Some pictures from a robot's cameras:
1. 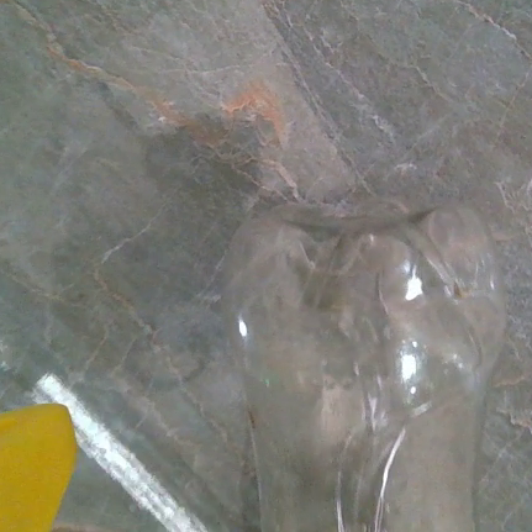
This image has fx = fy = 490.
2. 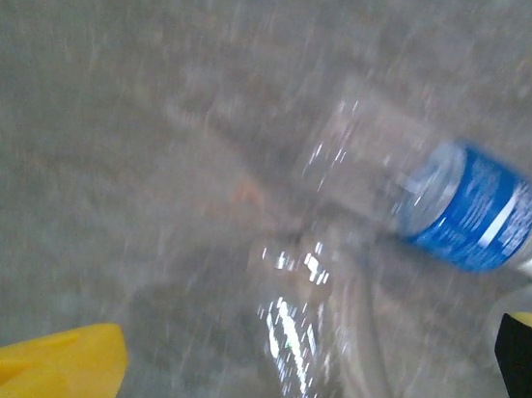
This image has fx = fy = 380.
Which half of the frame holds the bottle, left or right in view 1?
Right.
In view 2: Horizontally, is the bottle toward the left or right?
Right.
